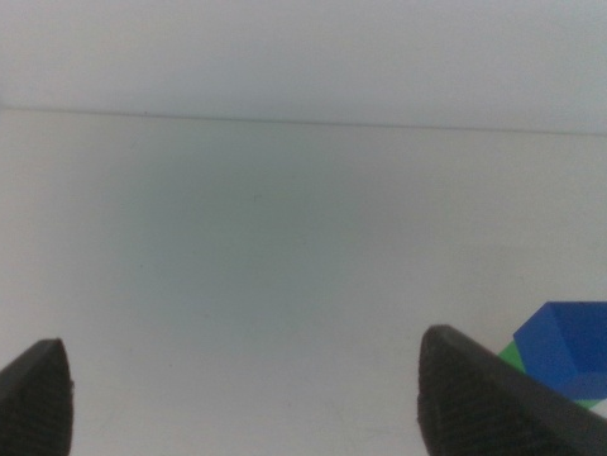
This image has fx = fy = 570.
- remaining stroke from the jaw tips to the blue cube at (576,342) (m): 0.222
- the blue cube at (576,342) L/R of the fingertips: right
